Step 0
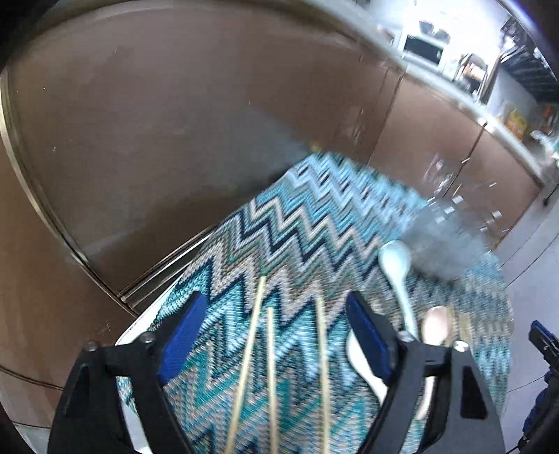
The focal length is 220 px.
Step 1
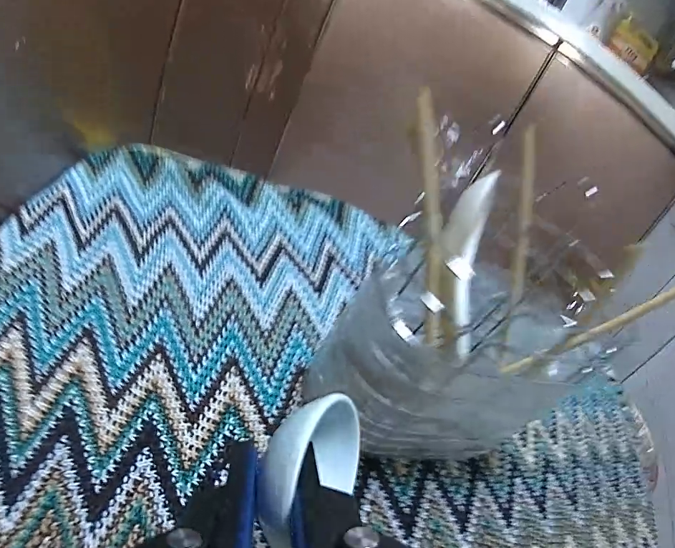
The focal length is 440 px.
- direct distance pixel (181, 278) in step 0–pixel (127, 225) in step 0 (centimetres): 8.5
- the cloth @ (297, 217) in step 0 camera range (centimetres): 31.0
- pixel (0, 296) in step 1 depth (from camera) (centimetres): 19.7
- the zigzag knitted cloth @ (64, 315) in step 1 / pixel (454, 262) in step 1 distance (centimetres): 20.8
